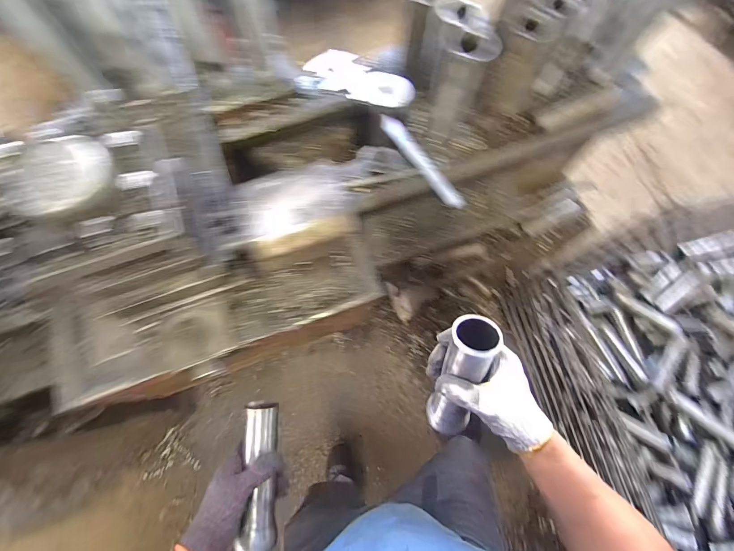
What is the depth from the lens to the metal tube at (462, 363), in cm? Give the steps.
Opposite edges: (485, 316), (435, 431)
Physical span across the view ≈ 14.8 cm
Apparent span = √((485 − 435)² + (431 − 316)²) = 125 px
Focal length ≈ 340 px
Depth = focal length × physical span ÷ apparent span = 340 × 14.8 ÷ 125 = 40.3 cm
